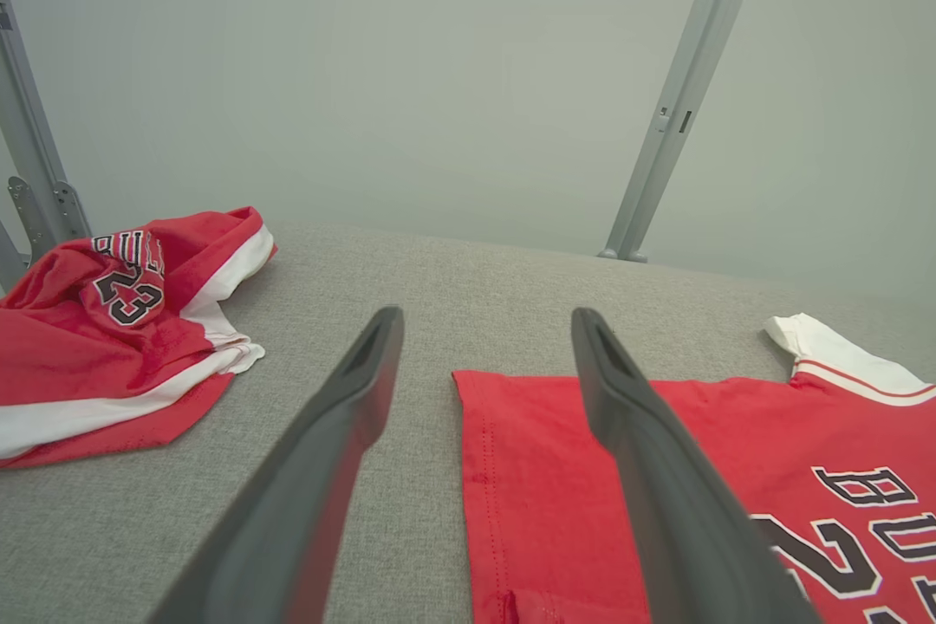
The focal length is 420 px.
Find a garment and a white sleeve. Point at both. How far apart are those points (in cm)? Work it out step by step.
Garment: at (75, 371), depth ~ 21.7 cm
White sleeve: at (830, 358), depth ~ 34.4 cm
Gap in the image plane ~ 51.2 cm
Depth gap = 34.4 - 21.7 = 12.7 cm
Distance = sqrt(gap in the image plane**2 + depth gap**2) = sqrt(51.2**2 + 12.7**2) = 52.8 cm
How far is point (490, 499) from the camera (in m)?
0.22
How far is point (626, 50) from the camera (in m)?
0.63
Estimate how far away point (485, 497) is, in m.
0.22
